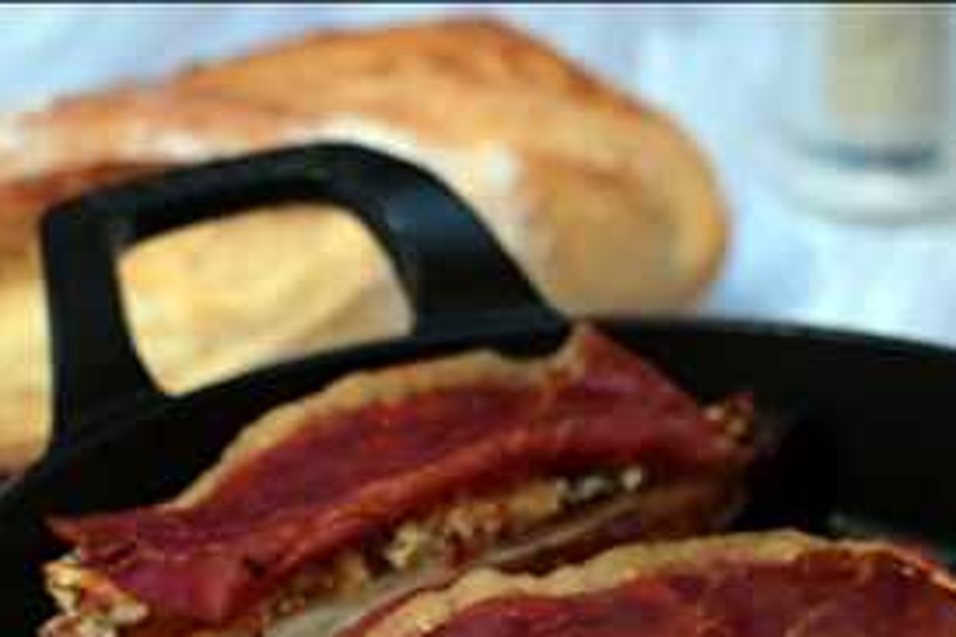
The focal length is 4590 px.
- Estimate how far from the lens the black skillet handle at (264, 180) is. Give it in centimeters.
= 88.6
